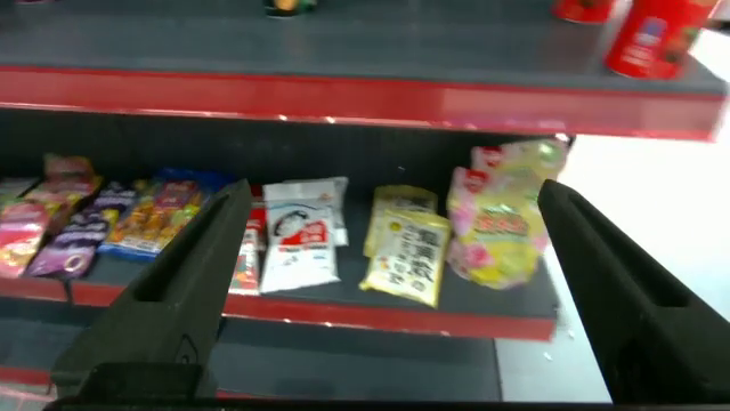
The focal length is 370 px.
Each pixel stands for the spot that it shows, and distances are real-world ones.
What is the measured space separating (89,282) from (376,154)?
23.55 inches

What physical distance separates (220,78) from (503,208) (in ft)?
1.460

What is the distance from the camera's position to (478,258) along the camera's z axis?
64.4 cm

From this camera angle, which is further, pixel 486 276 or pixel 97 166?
pixel 97 166

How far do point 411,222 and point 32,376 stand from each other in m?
1.077

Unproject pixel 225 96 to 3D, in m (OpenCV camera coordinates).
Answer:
(-0.133, -0.104, 0.354)

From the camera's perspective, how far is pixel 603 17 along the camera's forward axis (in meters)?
0.429

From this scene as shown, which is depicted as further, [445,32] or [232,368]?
[232,368]

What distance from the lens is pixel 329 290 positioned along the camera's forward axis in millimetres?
669

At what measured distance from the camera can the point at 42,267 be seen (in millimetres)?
702

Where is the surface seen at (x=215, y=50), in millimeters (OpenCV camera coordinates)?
(-156, -161, 386)

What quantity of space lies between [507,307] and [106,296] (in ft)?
2.376

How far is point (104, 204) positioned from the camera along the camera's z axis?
2.650 feet

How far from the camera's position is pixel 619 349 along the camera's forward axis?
8.6 centimetres

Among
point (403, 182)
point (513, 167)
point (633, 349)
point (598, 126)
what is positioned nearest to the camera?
point (633, 349)

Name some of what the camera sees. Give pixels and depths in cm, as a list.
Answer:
- white packet (302, 234): 71.0 cm
- pale green bag (503, 230): 60.7 cm

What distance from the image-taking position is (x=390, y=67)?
34.7 cm

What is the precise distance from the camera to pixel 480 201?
1.972 feet
